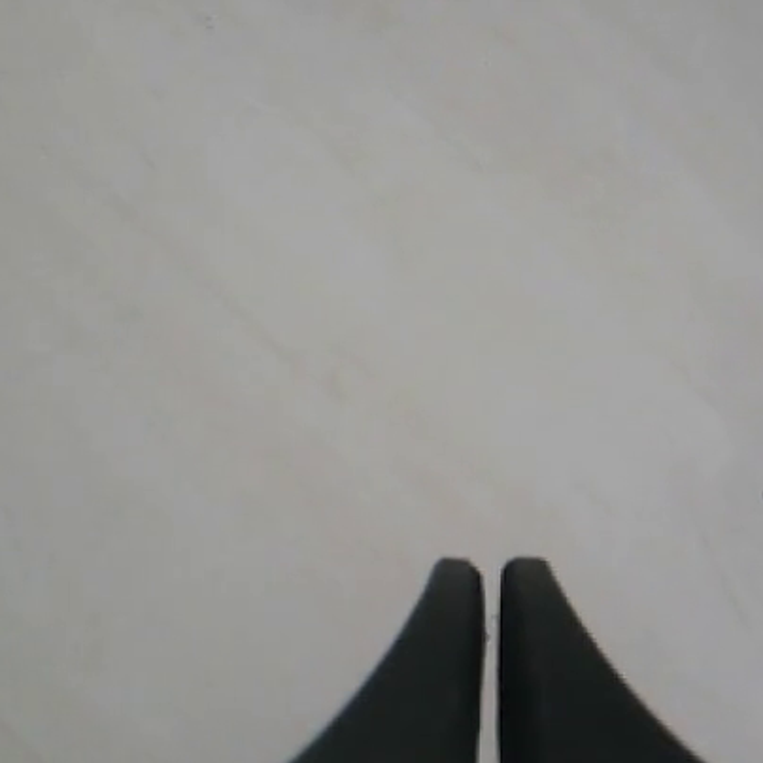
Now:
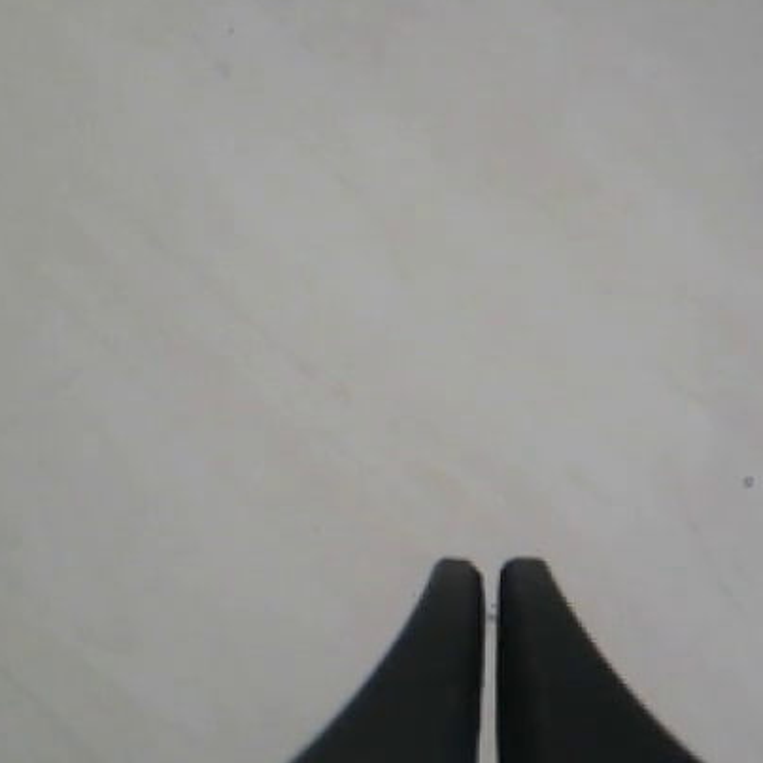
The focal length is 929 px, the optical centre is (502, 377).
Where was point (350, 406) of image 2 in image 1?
[344, 401]
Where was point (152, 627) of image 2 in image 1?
[126, 636]
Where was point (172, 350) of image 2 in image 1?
[153, 332]
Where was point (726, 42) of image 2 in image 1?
out of view
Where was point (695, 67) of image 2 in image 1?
[732, 30]
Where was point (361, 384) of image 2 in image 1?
[357, 376]
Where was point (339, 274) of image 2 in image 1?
[335, 253]
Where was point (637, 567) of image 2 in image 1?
[645, 584]
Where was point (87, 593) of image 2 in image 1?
[58, 597]
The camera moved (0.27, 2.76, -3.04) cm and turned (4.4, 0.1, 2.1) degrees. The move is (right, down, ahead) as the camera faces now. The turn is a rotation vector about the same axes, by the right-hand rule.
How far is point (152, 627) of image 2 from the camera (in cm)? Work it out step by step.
In image 1: (126, 636)
Lens distortion: small
Corrected for the turn = (126, 636) rotated by (-4.4, -0.1, -2.1) degrees = (126, 729)
Parallax in y = 729 - 627 = 102 px
Pixels from centre = 729 - 377 = 352 px
Depth = (focal length * move down - pixels from centre * move ahead) / parallax = (929 * 2.76 - 352 * (-3.04)) / 102 = (2564.04 - (-1070.08)) / 102 = 3634.12 / 102 = 35.6 cm
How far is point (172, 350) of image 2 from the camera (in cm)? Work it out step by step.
In image 1: (153, 332)
Lens distortion: small
Corrected for the turn = (153, 332) rotated by (-4.4, -0.1, -2.1) degrees = (151, 416)
Parallax in y = 416 - 350 = 66 px
Pixels from centre = 416 - 377 = 39 px
Depth = (focal length * move down - pixels from centre * move ahead) / parallax = (929 * 2.76 - 39 * (-3.04)) / 66 = (2564.04 - (-118.56)) / 66 = 2682.6 / 66 = 40.6 cm
